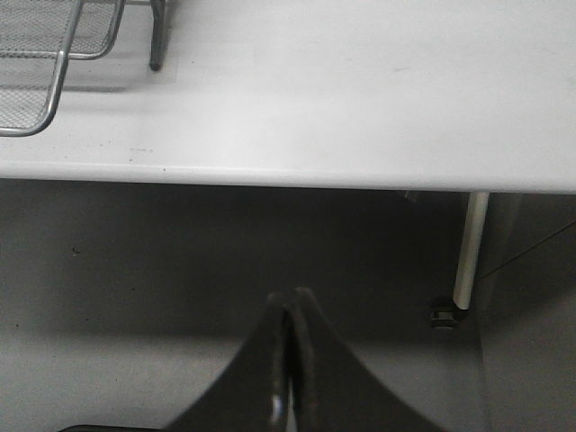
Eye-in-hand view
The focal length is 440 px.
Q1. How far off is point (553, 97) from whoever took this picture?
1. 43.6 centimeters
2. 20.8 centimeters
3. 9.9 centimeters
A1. 1

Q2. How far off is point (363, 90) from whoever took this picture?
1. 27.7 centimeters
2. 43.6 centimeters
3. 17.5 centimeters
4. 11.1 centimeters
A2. 2

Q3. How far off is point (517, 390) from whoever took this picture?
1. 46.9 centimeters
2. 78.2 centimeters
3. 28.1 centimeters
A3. 2

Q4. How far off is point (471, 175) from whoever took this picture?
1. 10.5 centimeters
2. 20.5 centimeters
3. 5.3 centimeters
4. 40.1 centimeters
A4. 4

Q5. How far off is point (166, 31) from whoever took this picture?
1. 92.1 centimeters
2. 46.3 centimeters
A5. 2

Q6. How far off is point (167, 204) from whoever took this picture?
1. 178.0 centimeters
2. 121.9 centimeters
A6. 2

